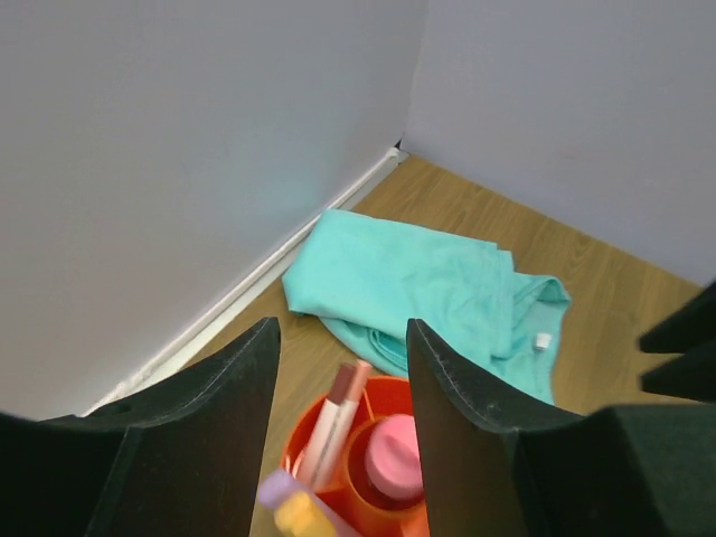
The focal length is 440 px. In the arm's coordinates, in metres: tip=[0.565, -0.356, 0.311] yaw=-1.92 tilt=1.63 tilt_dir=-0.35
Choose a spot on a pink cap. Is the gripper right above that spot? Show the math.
Pink cap: at (392, 453)
Going straight down, the gripper lands at: (329, 501)
Error right in the picture ~ 0.035 m
Error up in the picture ~ 0.009 m
Picture right, in the arm's axes = (cos(yaw), sin(yaw)) = (cos(-1.92), sin(-1.92)) = (-0.342, -0.940)
Picture up, in the arm's axes = (-sin(yaw), cos(yaw)) = (0.940, -0.342)
Move = error right * picture right + error up * picture up = 0.035 * (-0.342, -0.940) + 0.009 * (0.940, -0.342) = (-0.004, -0.036) m
Target = tip + move = (0.565, -0.356) + (-0.004, -0.036) = (0.561, -0.392) m
Length of the move = sqrt((-0.004)**2 + (-0.036)**2) = 0.036 m
Lined up (within 0.02 m)? 0.036 >= 0.02, so no
